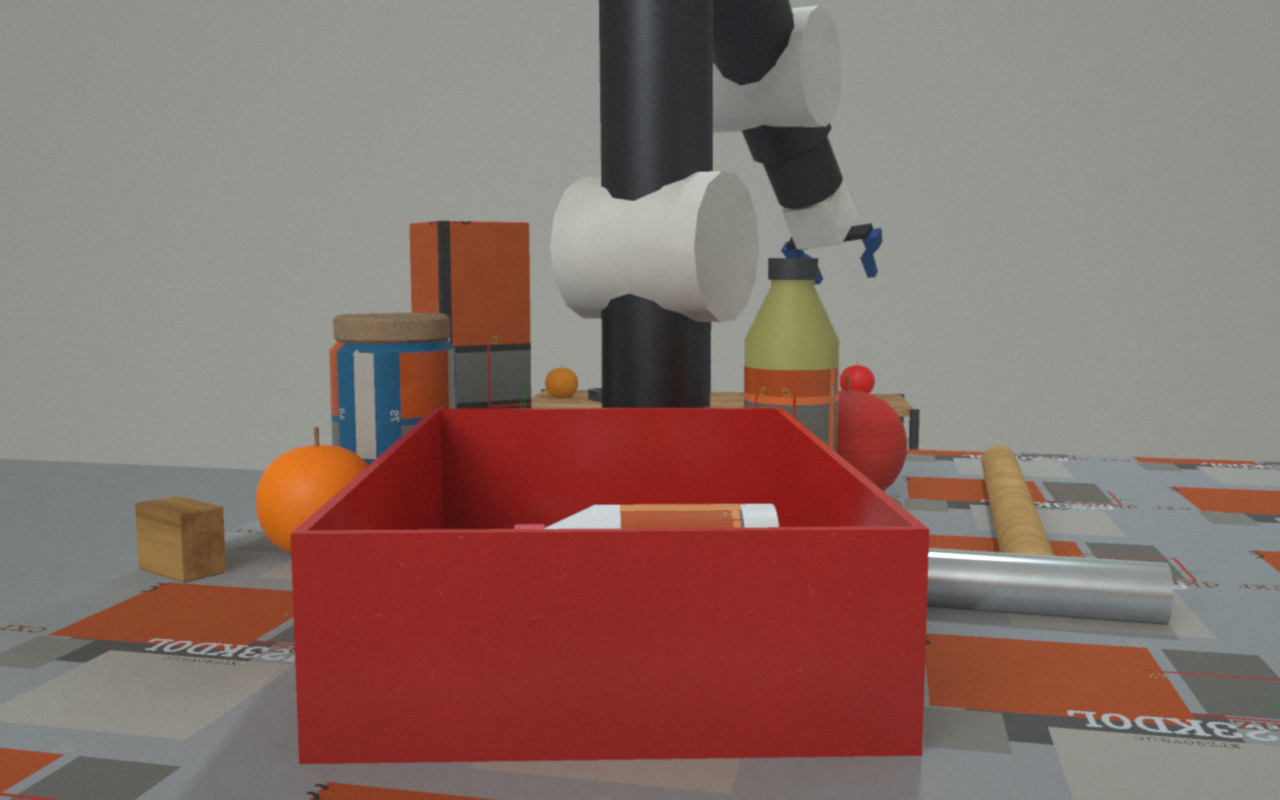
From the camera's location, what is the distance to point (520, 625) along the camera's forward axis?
14.01 inches

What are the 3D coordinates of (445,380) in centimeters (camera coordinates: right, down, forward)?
(-11.5, -1.2, 66.8)

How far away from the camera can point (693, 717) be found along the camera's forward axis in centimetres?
36.1

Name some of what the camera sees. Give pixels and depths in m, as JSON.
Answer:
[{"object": "block", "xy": [180, 538], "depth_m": 0.558}]

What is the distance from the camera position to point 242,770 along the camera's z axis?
355mm

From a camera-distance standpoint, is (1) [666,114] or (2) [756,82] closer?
(1) [666,114]

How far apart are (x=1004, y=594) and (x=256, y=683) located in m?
0.318

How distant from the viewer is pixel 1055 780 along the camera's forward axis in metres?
0.348

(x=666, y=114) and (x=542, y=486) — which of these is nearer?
(x=542, y=486)

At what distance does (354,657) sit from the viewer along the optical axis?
35.5cm

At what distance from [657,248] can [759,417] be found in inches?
5.54

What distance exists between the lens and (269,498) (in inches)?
23.07

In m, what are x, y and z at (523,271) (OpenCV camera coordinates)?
(-0.086, -0.095, 0.837)

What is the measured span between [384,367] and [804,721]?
14.41 inches

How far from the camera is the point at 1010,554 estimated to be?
1.688 feet

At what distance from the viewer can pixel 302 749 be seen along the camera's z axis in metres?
0.359

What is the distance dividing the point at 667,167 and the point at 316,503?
0.315 m

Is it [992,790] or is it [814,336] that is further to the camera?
[814,336]
